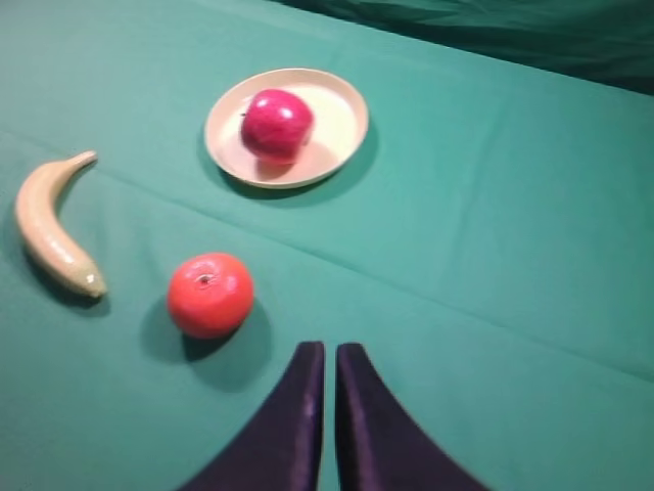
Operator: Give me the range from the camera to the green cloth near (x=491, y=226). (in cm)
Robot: 50.7 centimeters or so.
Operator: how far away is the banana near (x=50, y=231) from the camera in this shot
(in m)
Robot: Maybe 0.498 meters.
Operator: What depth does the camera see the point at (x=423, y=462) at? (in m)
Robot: Approximately 0.072 meters.
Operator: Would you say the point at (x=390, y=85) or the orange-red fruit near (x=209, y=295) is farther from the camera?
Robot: Looks like the point at (x=390, y=85).
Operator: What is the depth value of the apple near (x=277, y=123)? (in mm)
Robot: Around 503 millimeters.
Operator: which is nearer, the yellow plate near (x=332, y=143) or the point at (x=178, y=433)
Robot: I'd say the point at (x=178, y=433).
